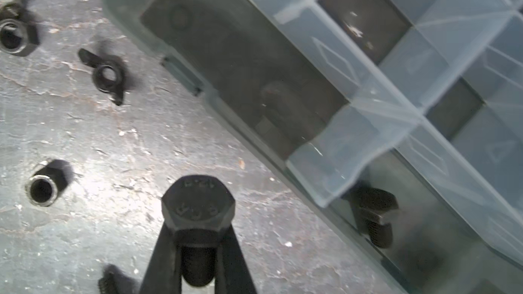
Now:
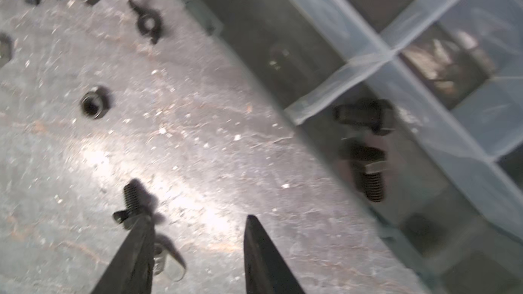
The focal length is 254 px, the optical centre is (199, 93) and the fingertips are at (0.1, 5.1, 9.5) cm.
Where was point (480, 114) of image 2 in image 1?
[486, 150]
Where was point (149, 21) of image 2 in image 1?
[109, 71]
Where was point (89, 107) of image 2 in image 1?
[40, 190]
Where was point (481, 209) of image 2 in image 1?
[483, 236]
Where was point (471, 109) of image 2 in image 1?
[474, 143]
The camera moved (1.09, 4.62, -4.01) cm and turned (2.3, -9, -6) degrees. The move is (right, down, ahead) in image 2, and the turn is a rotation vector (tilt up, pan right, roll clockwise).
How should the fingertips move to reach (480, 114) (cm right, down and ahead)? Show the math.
Match in image 1: (486, 150)
Lens distortion: small
With the camera's turn undone = (486, 150) rotated by (-2.3, 9, 6) degrees = (592, 215)
Shift in x = 592 − 480 = 112 px
Pixels from centre = 592 − 199 = 393 px
Depth = (focal length × move right − pixels from centre × move ahead) ÷ shift = (254 × 1.09 − 393 × (-4.01)) ÷ 112 = (276.86 − (-1575.93)) ÷ 112 = 1852.79 ÷ 112 = 16.5 cm
Right of the camera ≈ 18.4 cm
Down from the camera ≈ 1.3 cm
From the fingertips = (right, down, depth) − fingertips = (18.4, 1.3, 16.5) − (0.1, 5.1, 9.5) = (18.3, -3.8, 7.0) cm
Is that point where the fingertips would close? no
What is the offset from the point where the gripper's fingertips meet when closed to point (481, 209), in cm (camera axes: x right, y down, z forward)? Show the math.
Match in image 1: (483, 236)
Lens distortion: small
With the camera's turn undone = (483, 236) rotated by (-2.3, 9, 6) degrees = (581, 324)
Shift in y = 324 − 209 = 115 px
Pixels from centre = 324 − 93 = 231 px
Depth = (focal length × move down − pixels from centre × move ahead) ÷ shift = (254 × 4.62 − 231 × (-4.01)) ÷ 115 = (1173.48 − (-926.31)) ÷ 115 = 2099.79 ÷ 115 = 18.3 cm
Right of the camera ≈ 20.4 cm
Down from the camera ≈ 7.9 cm
From the fingertips = (right, down, depth) − fingertips = (20.4, 7.9, 18.3) − (0.1, 5.1, 9.5) = (20.3, 2.8, 8.8) cm
Is that point where the fingertips would close? no
